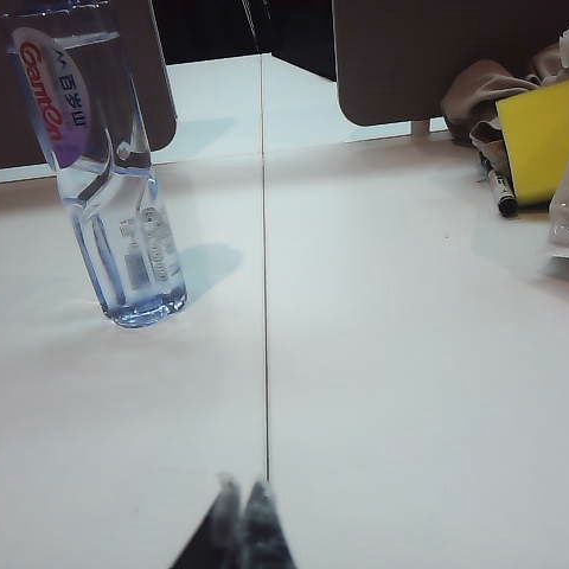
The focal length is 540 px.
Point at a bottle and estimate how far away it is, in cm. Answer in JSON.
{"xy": [65, 42], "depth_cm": 28.5}
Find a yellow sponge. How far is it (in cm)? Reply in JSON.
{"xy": [544, 121], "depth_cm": 46.3}
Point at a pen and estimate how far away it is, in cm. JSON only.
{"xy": [502, 192], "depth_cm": 48.0}
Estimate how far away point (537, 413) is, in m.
0.281
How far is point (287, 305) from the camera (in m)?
0.388
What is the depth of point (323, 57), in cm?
106.2
